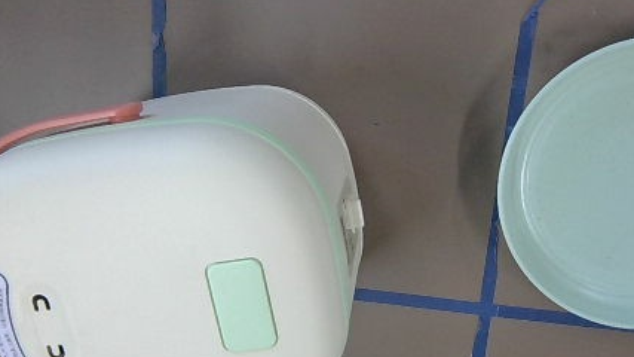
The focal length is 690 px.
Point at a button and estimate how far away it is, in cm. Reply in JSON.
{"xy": [236, 280], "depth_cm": 30.7}
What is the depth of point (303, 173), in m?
0.32
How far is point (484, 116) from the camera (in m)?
0.47
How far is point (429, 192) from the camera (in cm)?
48.4
